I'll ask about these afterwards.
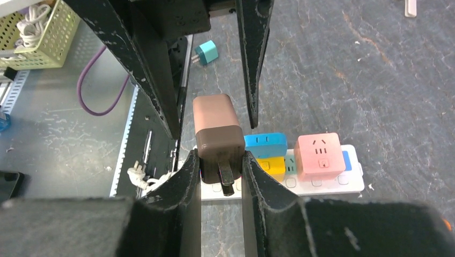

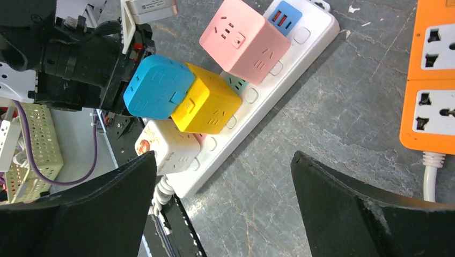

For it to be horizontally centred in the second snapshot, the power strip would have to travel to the left.
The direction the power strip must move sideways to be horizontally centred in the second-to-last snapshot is left.
